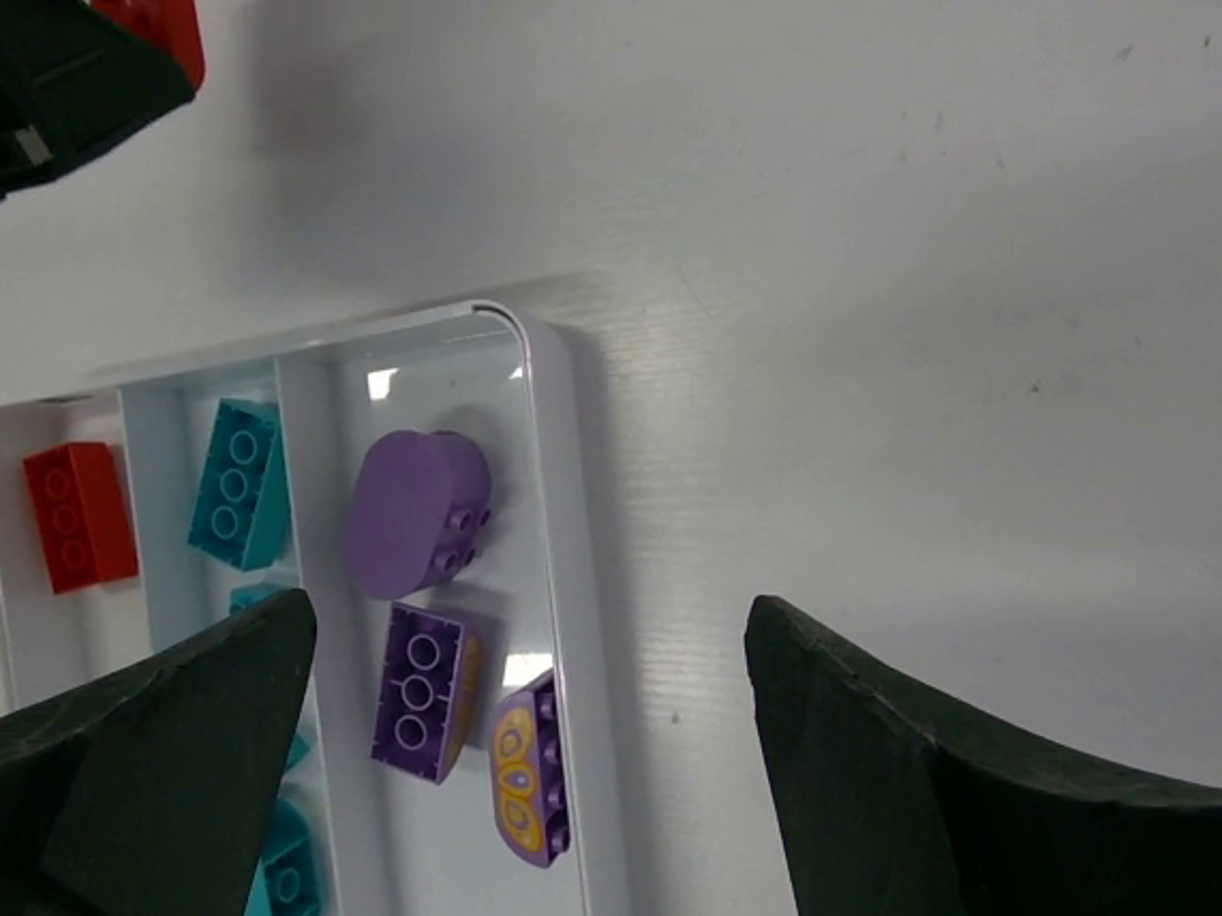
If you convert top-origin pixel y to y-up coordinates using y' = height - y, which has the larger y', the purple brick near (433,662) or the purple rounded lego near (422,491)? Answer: the purple rounded lego
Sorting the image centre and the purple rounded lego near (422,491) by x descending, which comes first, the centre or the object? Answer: the centre
